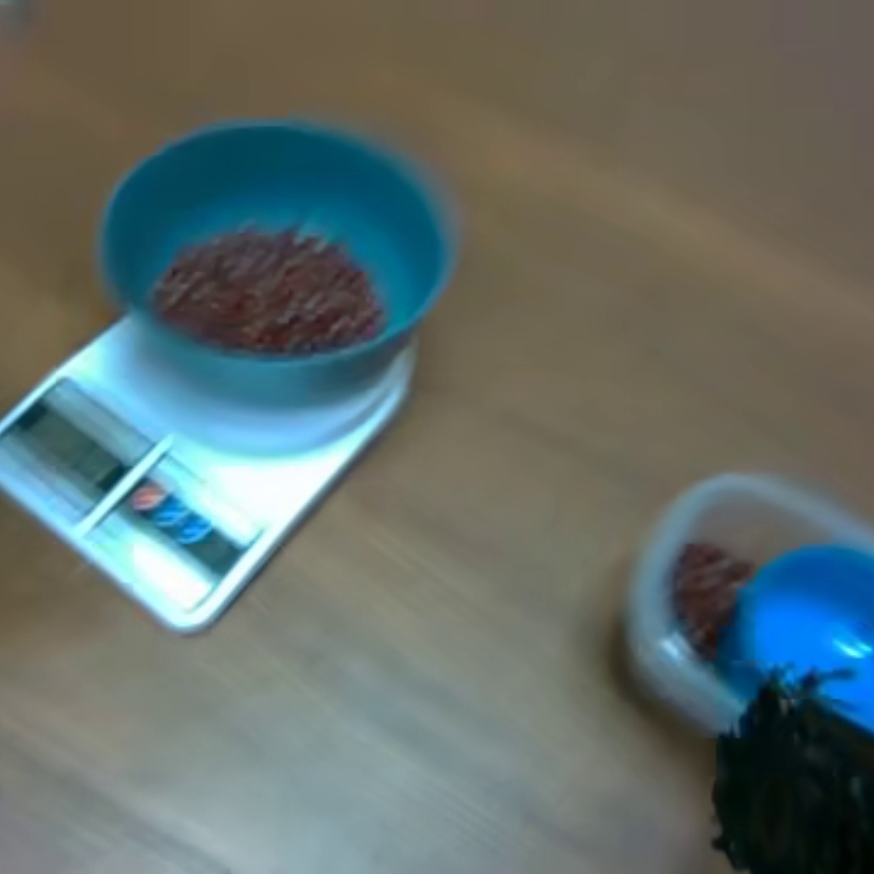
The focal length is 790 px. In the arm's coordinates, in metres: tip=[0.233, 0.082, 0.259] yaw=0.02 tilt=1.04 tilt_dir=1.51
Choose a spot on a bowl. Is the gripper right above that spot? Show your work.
Bowl: at (251, 173)
Going straight down, the gripper lands: below the image
Error right in the image ~ -0.038 m
Error up in the image ~ 0.346 m
Image right, in the arm's axes = (cos(yaw), sin(yaw)) = (cos(0.02), sin(0.02)) = (1.000, 0.020)
Image up, in the arm's axes = (-sin(yaw), cos(yaw)) = (-0.020, 1.000)
Move = error right * image right + error up * image up = -0.038 * (1.000, 0.020) + 0.346 * (-0.020, 1.000) = (-0.045, 0.345) m
Goal = tip + move = (0.233, 0.082) + (-0.045, 0.345) = (0.188, 0.427) m
Distance to move = sqrt((-0.045)**2 + 0.345**2) = 0.348 m
Lined up (within 0.02 m)? 0.348 >= 0.02, so no
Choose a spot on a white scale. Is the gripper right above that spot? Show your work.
White scale: at (168, 474)
Going straight down, the gripper lands: below the image
Error right in the image ~ -0.063 m
Error up in the image ~ 0.182 m
Image right, in the arm's axes = (cos(yaw), sin(yaw)) = (cos(0.02), sin(0.02)) = (1.000, 0.020)
Image up, in the arm's axes = (-sin(yaw), cos(yaw)) = (-0.020, 1.000)
Move = error right * image right + error up * image up = -0.063 * (1.000, 0.020) + 0.182 * (-0.020, 1.000) = (-0.067, 0.181) m
Goal = tip + move = (0.233, 0.082) + (-0.067, 0.181) = (0.166, 0.263) m
Distance to move = sqrt((-0.067)**2 + 0.181**2) = 0.193 m
Lined up (within 0.02 m)? 0.193 >= 0.02, so no
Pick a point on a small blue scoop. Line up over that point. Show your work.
Small blue scoop: at (838, 615)
Going straight down, the gripper lands: below the image
Error right in the image ~ 0.238 m
Error up in the image ~ 0.106 m
Image right, in the arm's axes = (cos(yaw), sin(yaw)) = (cos(0.02), sin(0.02)) = (1.000, 0.020)
Image up, in the arm's axes = (-sin(yaw), cos(yaw)) = (-0.020, 1.000)
Move = error right * image right + error up * image up = 0.238 * (1.000, 0.020) + 0.106 * (-0.020, 1.000) = (0.236, 0.111) m
Goal = tip + move = (0.233, 0.082) + (0.236, 0.111) = (0.469, 0.193) m
Distance to move = sqrt(0.236**2 + 0.111**2) = 0.261 m
Lined up before moving (within 0.02 m)? 0.261 >= 0.02, so no
